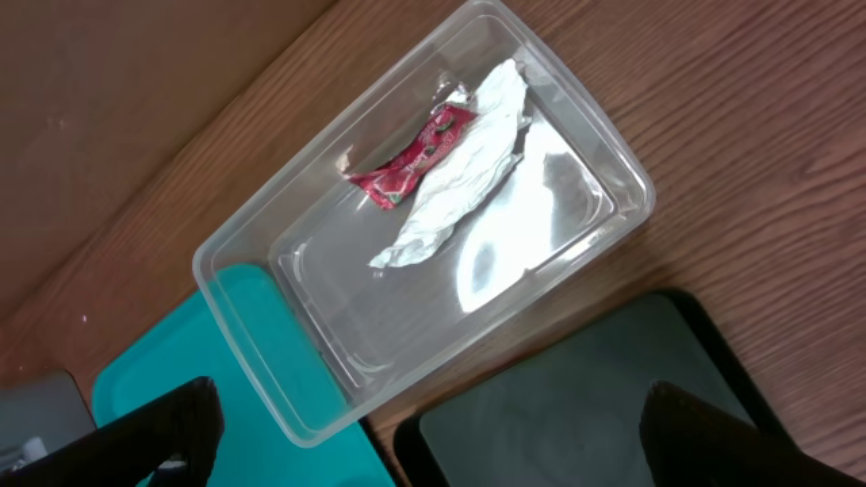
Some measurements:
Query: How much left-right adjustment before the fingers are lined up with the red wrapper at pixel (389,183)?
Result: left 0.038 metres
Query: How far to go forward till I'm level with the red wrapper?
Result: 0.306 metres
